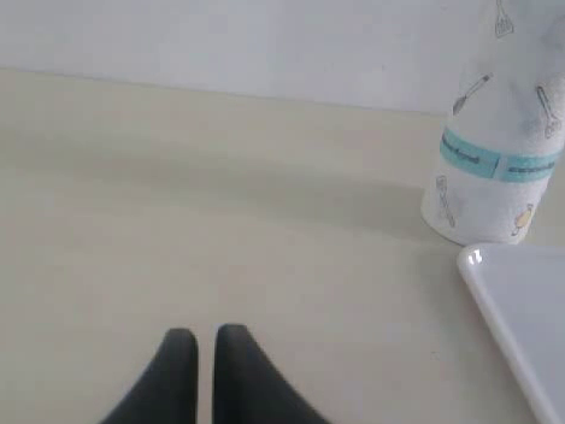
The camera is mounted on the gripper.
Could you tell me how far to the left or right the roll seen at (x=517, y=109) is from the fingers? right by 7.9 inches
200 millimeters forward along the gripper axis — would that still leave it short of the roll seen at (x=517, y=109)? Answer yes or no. yes
